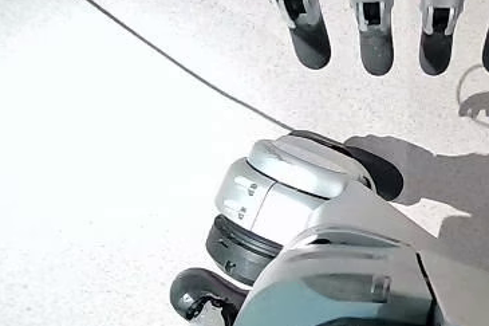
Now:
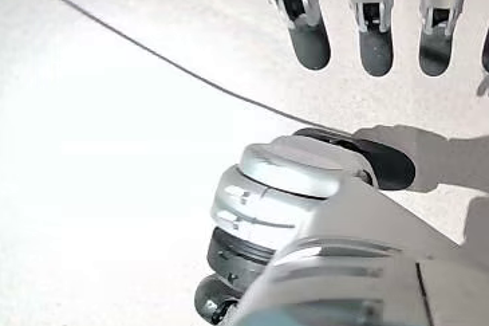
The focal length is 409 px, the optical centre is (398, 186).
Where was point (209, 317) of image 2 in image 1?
[184, 311]
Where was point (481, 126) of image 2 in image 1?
[465, 146]
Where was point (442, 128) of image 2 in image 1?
[430, 143]
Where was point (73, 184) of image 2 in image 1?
[54, 164]
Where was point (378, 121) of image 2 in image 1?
[371, 131]
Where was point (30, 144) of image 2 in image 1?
[15, 119]
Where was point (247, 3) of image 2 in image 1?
[255, 3]
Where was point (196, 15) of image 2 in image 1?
[202, 9]
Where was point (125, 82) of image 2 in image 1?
[122, 67]
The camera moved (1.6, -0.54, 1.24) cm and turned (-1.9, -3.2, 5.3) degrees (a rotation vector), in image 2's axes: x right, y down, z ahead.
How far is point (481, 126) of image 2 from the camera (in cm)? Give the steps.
In image 1: (465, 146)
Lens distortion: small
Without the rotation = (465, 146) rotated by (1.9, 3.2, -5.3) degrees = (484, 125)
Shift in x = 484 − 481 = 3 px, too small to triangulate
Depth by eye ≈ 66.9 cm
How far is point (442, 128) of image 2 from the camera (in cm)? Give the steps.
In image 1: (430, 143)
Lens distortion: small
Without the rotation = (430, 143) rotated by (1.9, 3.2, -5.3) degrees = (448, 125)
Shift in x = 448 − 442 = 6 px, too small to triangulate
Depth by eye ≈ 66.8 cm
